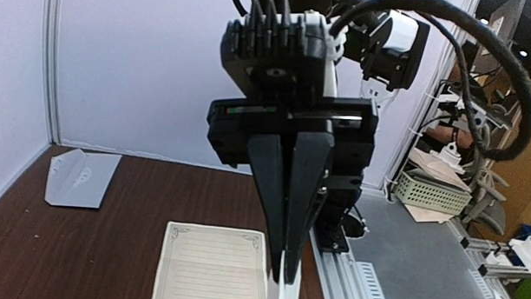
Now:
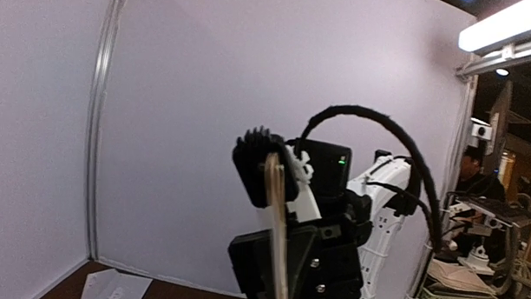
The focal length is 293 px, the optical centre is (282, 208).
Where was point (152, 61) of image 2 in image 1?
out of view
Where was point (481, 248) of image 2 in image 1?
[453, 145]
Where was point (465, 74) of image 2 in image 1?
out of view
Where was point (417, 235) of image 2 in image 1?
[403, 117]
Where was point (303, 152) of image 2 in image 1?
moved
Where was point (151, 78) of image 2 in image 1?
out of view
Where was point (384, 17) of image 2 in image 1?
out of view
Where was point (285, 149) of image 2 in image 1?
moved
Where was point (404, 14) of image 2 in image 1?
out of view
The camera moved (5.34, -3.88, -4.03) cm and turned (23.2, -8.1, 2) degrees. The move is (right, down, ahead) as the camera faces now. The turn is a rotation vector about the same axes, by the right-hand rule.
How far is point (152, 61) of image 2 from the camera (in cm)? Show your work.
In image 1: out of view, so can't triangulate
Depth: about 68.2 cm
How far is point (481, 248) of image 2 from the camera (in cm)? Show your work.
In image 1: (453, 145)
Lens distortion: too large to triangulate
Depth: about 117.1 cm
